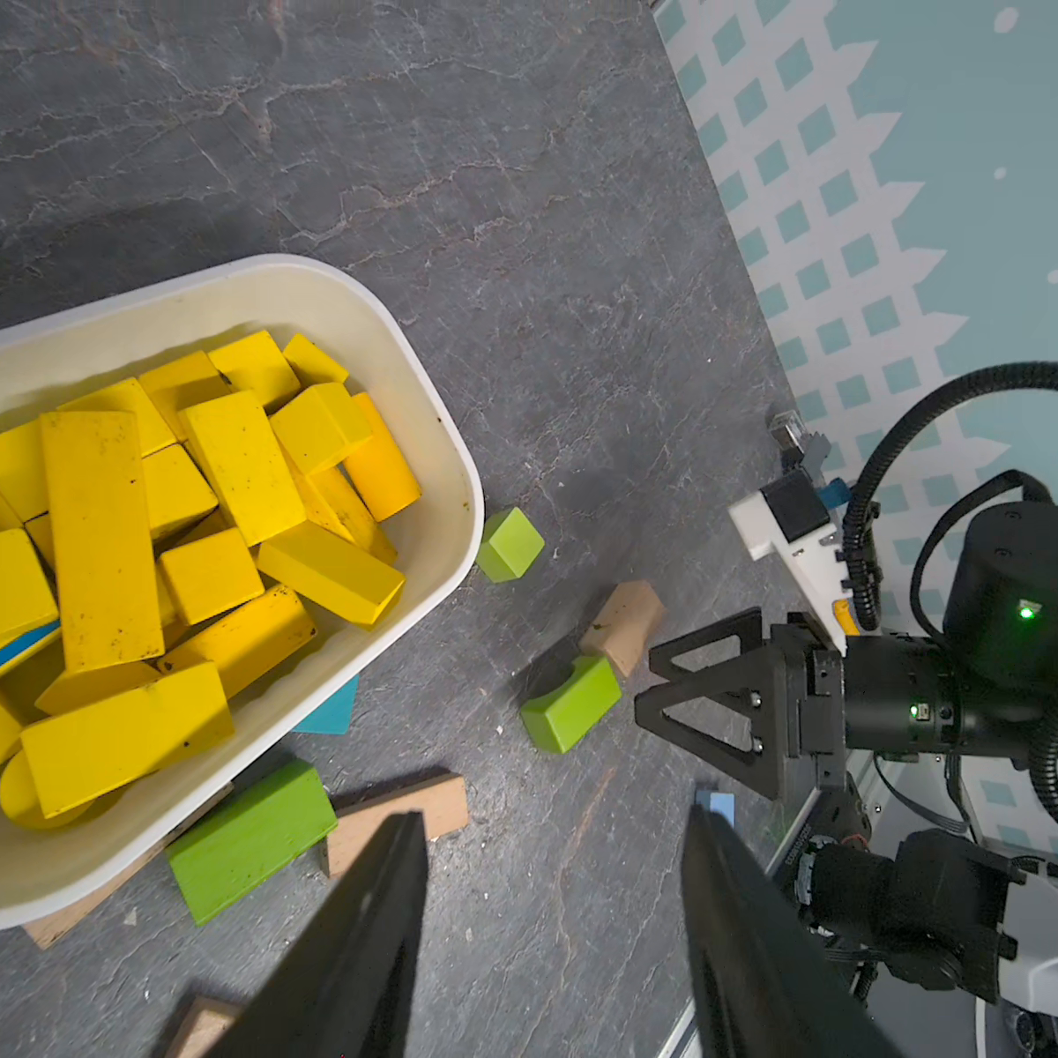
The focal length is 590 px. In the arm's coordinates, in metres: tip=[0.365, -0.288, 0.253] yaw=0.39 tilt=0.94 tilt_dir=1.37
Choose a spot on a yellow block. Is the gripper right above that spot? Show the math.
Yellow block: pixel (98, 501)
Where the gripper would land: (246, 741)
Offset right in the picture ≈ -0.069 m
Offset up in the picture ≈ 0.087 m
Picture right, in the arm's axes = (cos(yaw), sin(yaw)) = (cos(0.39), sin(0.39)) = (0.925, 0.380)
Picture up, in the arm's axes = (-sin(yaw), cos(yaw)) = (-0.380, 0.925)
Move = offset right * picture right + offset up * picture up = -0.069 * (0.925, 0.380) + 0.087 * (-0.380, 0.925) = (-0.097, 0.054) m
New position = tip + move = (0.365, -0.288) + (-0.097, 0.054) = (0.268, -0.234) m
Distance to move = sqrt((-0.097)^2 + 0.054^2) = 0.111 m
Lined up (within 0.02 m)? 0.111 >= 0.02, so no
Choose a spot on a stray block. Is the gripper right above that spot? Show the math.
Stray block: pixel (569, 711)
Where the gripper would land: (246, 741)
Offset right in the picture ≈ 0.168 m
Offset up in the picture ≈ 0.010 m
Picture right, in the arm's axes = (cos(yaw), sin(yaw)) = (cos(0.39), sin(0.39)) = (0.925, 0.380)
Picture up, in the arm's axes = (-sin(yaw), cos(yaw)) = (-0.380, 0.925)
Move = offset right * picture right + offset up * picture up = 0.168 * (0.925, 0.380) + 0.010 * (-0.380, 0.925) = (0.152, 0.073) m
New position = tip + move = (0.365, -0.288) + (0.152, 0.073) = (0.517, -0.215) m
Distance to move = sqrt(0.152^2 + 0.073^2) = 0.169 m
Lined up (within 0.02 m)? 0.169 >= 0.02, so no
